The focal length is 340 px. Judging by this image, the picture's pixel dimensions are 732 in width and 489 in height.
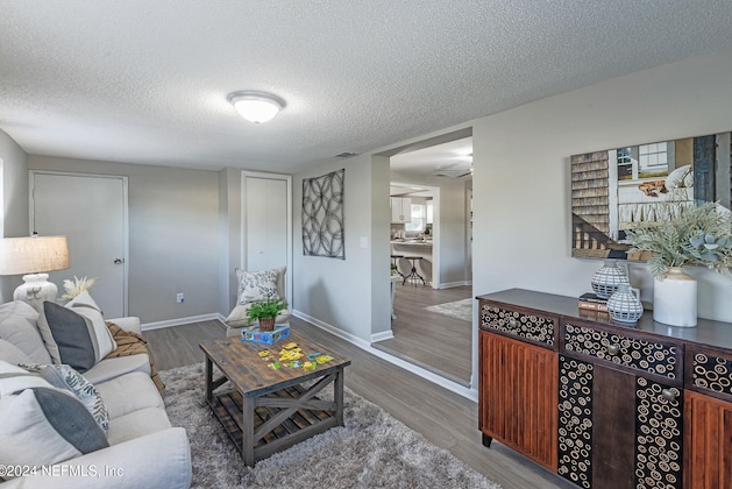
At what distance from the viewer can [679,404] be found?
1.40 metres

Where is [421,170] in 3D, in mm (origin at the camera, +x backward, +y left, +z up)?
(-6290, -1028, 1364)

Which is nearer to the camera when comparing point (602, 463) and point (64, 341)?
point (602, 463)

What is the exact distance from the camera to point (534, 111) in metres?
2.38

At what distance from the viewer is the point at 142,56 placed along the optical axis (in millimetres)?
1751

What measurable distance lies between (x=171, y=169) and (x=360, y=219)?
2850 mm

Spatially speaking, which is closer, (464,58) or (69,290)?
(464,58)

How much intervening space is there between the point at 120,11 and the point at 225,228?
3.77 m

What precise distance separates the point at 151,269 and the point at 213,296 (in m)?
0.90

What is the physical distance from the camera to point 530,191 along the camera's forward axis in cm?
241

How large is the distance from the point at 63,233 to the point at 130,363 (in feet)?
9.95

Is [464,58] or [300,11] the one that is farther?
[464,58]

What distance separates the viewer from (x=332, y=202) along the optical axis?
4.49 meters

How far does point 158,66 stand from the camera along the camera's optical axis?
1864mm

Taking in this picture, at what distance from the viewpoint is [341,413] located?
2323 millimetres

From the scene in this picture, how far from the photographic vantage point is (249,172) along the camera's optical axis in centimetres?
497

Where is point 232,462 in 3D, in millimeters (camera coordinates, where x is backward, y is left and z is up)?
(-1968, 773, -1259)

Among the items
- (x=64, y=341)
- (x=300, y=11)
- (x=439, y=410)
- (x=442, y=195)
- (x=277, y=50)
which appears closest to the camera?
(x=300, y=11)

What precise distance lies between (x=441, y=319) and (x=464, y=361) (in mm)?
1576

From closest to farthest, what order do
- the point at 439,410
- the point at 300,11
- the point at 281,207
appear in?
the point at 300,11
the point at 439,410
the point at 281,207

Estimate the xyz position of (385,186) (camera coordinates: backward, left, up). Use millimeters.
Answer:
(-3981, -230, 673)

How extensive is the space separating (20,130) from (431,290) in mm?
6397

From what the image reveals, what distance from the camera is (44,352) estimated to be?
1.89m
